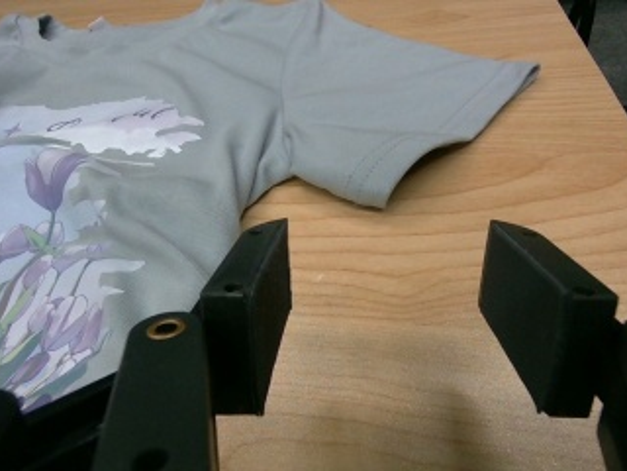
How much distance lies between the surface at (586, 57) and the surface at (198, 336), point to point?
0.261 m

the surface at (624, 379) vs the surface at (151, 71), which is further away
the surface at (151, 71)

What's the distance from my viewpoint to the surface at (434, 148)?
0.181 m

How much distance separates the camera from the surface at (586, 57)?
0.227 m

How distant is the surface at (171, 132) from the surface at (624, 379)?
0.224 m

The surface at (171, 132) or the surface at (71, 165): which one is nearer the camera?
the surface at (71, 165)

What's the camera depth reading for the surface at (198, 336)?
0.067 m

